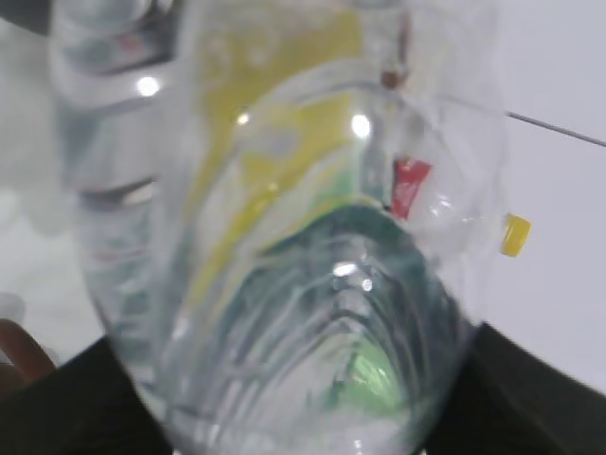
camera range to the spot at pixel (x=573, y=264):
0.373 m
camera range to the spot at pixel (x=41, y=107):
0.255 m
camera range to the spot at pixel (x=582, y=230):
0.373 m
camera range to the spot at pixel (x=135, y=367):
0.080 m
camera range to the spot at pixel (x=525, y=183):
0.373 m
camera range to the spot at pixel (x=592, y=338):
0.371 m
